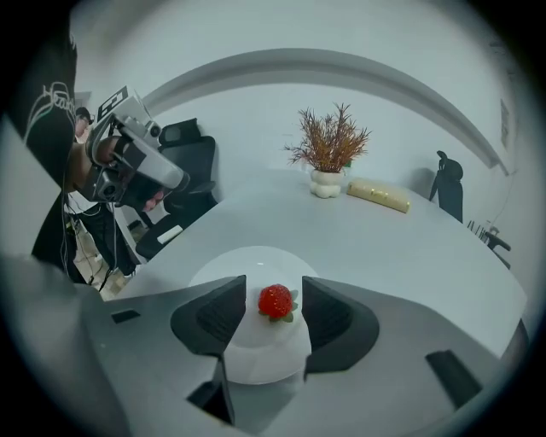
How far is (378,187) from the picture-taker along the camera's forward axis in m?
0.382

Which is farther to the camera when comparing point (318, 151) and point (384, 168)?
point (384, 168)

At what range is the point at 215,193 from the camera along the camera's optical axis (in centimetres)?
101.5

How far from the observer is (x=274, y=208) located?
321mm

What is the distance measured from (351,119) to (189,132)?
106.8cm

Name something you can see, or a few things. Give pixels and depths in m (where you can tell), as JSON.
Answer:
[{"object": "strawberry", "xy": [276, 301]}, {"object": "plate", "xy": [257, 260], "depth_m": 0.166}]

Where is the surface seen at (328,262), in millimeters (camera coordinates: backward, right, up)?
(-170, 79, -66)

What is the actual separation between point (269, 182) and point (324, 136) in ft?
0.992

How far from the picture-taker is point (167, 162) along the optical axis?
10.9 cm

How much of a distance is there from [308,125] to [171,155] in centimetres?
97.3

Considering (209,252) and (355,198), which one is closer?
(209,252)

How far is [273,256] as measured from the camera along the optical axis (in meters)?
0.172

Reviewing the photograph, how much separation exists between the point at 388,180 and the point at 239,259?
1.100 m

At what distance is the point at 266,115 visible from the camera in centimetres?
68.8

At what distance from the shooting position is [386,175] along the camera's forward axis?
0.725 m

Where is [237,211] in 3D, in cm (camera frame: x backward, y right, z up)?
(-30.8, -8.7, 1.2)

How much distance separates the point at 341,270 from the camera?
15.6 centimetres
